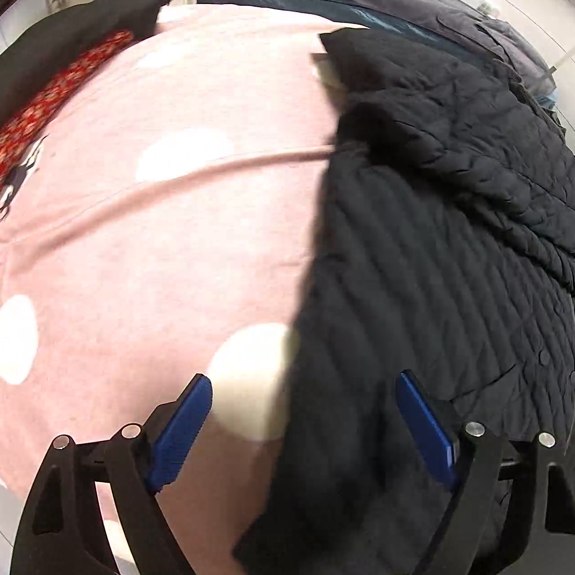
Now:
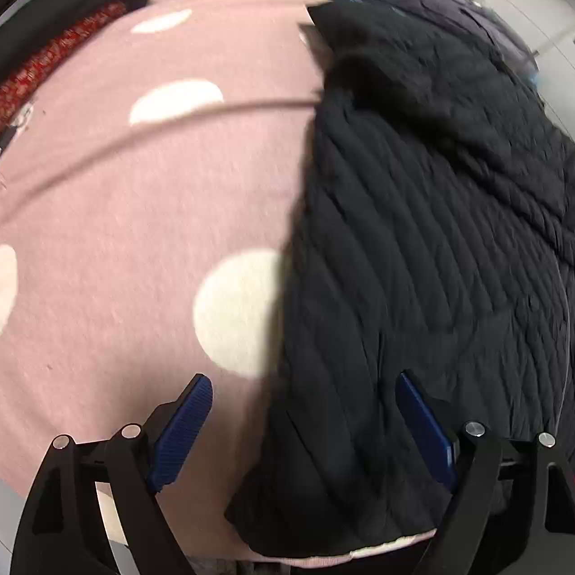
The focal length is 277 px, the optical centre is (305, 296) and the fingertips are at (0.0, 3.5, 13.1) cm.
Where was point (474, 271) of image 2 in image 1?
[483, 338]
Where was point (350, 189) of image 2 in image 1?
[359, 265]
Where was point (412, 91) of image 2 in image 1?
[429, 143]
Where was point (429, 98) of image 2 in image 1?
[446, 148]
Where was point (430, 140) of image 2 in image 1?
[447, 192]
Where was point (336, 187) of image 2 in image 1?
[345, 265]
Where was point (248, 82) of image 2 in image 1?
[258, 130]
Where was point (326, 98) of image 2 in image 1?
[339, 149]
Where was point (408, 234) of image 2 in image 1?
[417, 312]
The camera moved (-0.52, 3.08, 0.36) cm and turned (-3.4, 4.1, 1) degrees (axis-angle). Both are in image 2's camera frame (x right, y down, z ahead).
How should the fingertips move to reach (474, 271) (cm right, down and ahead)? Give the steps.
Match in image 1: (483, 338)
Lens distortion: too large to triangulate
Estimated depth ≈ 17.4 cm
Right of the camera ≈ 12.3 cm
Down from the camera ≈ -1.8 cm
From the fingertips = (right, down, depth) - fingertips = (12.3, -1.8, 17.4) - (0.0, 3.5, 13.1) = (12.3, -5.3, 4.3) cm
Between the fingers? no
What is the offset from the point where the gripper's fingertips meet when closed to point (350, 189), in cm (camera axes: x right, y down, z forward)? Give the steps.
Match in image 1: (359, 265)
Lens distortion: too large to triangulate
Estimated depth ≈ 15.1 cm
Right of the camera ≈ 2.6 cm
Down from the camera ≈ -6.3 cm
From the fingertips = (right, down, depth) - fingertips = (2.6, -6.3, 15.1) - (0.0, 3.5, 13.1) = (2.6, -9.8, 2.0) cm
Between the fingers? no
